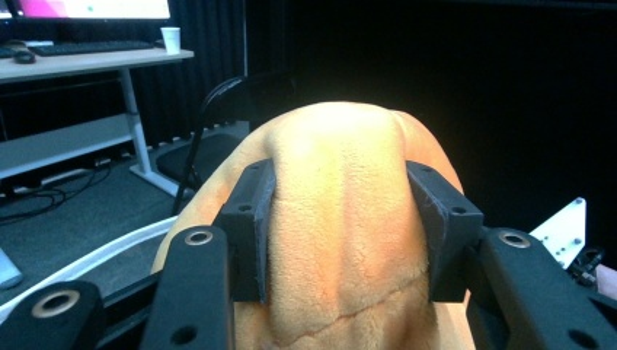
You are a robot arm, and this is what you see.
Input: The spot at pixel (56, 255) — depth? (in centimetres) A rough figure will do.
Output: 132 centimetres.
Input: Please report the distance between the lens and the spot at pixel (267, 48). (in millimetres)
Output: 1402 millimetres.
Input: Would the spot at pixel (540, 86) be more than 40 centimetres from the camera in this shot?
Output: Yes.
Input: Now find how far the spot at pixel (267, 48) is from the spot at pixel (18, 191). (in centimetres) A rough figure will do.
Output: 155 centimetres.
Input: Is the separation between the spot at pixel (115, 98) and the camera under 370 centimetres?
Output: Yes.
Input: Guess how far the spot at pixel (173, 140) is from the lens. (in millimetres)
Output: 2296 millimetres.
